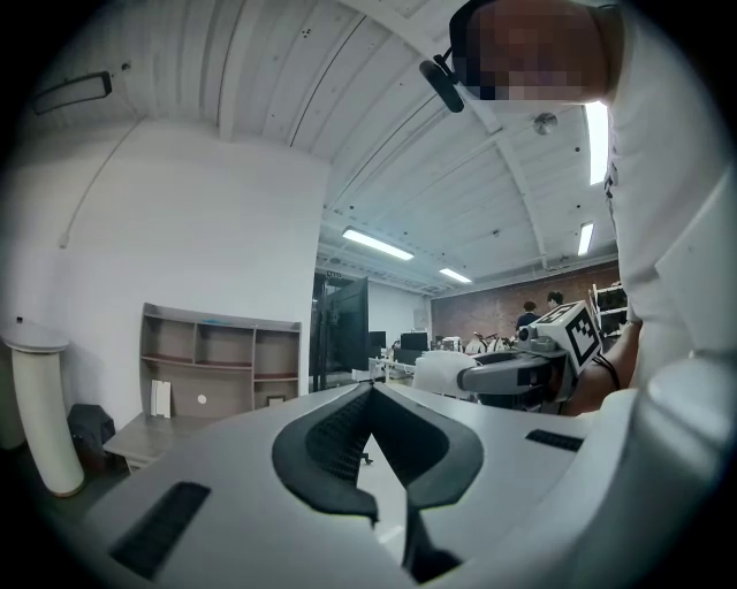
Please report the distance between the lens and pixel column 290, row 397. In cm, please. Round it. Looks like 97 centimeters.
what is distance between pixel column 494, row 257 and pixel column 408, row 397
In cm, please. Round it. The distance is about 438 centimeters.
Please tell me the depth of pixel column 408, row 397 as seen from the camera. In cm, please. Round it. Close to 9 centimeters.
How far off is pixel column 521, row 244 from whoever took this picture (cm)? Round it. Roughly 270 centimeters.
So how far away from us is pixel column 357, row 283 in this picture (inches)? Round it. Looks like 55 inches.
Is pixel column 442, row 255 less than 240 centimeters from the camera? no
